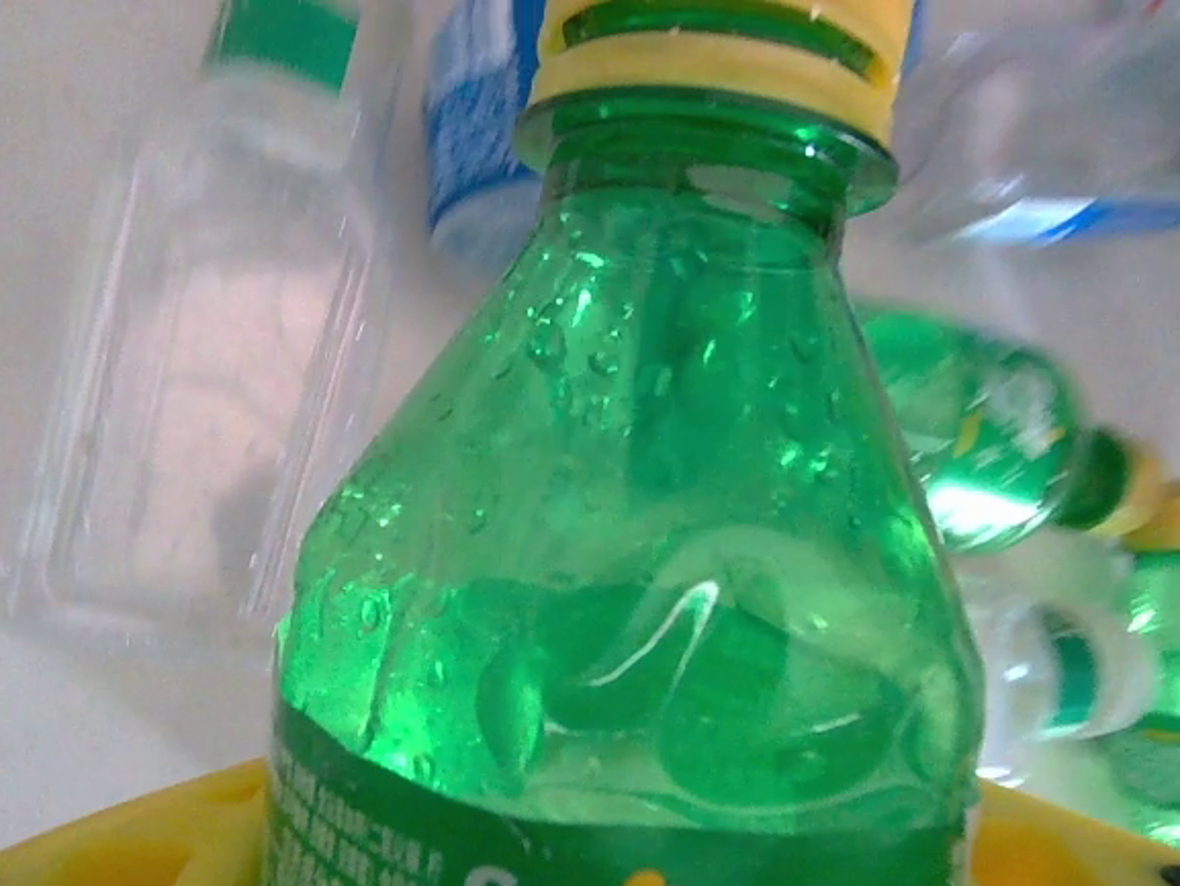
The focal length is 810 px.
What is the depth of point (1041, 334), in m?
0.27
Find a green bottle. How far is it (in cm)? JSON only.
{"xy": [630, 711], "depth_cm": 5.1}
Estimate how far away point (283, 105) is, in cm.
15.6
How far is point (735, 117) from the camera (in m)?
0.06
